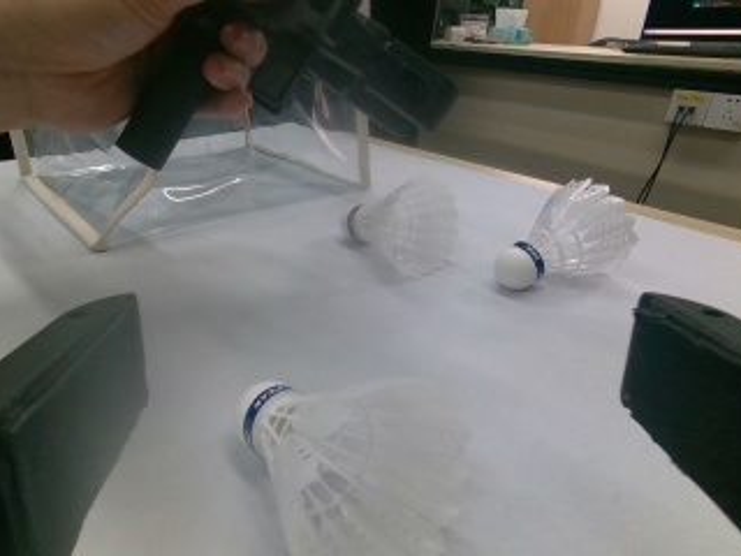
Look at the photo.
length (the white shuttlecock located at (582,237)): 7.3 centimetres.
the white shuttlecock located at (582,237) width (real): 4.6 centimetres.
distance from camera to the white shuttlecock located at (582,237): 29.2 centimetres.
